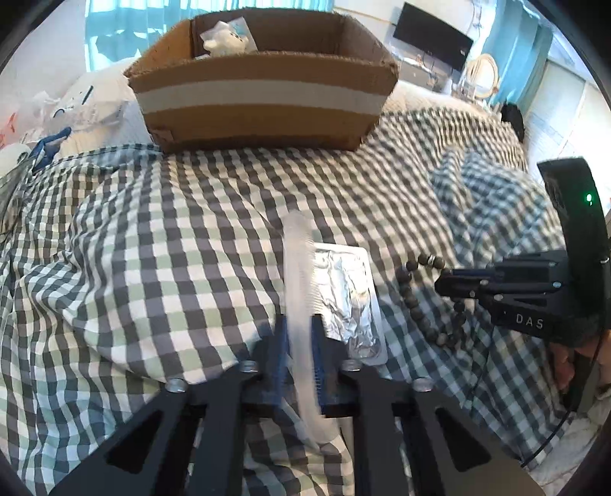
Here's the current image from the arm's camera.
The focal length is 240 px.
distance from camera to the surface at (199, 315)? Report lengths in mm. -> 108mm
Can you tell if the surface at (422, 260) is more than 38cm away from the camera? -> no
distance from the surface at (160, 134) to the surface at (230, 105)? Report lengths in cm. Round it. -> 8cm
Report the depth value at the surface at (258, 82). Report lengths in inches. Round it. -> 7in
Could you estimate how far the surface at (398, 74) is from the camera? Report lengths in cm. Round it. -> 16cm
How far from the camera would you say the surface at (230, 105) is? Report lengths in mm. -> 185mm
